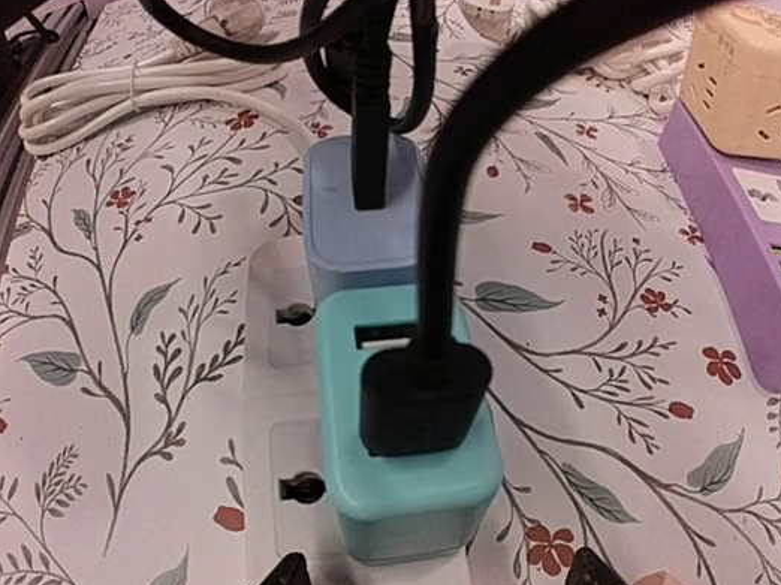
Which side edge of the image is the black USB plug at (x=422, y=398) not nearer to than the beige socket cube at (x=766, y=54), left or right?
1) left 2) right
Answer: 2
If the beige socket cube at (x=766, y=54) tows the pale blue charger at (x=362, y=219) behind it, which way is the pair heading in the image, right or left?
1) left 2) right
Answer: 2
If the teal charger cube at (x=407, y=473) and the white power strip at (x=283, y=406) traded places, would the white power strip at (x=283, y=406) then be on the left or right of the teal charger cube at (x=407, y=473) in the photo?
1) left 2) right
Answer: 2
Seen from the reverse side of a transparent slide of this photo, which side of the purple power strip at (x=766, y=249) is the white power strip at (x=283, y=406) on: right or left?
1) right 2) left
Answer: 1
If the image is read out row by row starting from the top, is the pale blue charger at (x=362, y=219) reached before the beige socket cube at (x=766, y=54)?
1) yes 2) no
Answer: 2
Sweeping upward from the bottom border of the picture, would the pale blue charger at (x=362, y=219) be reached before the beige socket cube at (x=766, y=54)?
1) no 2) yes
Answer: 2
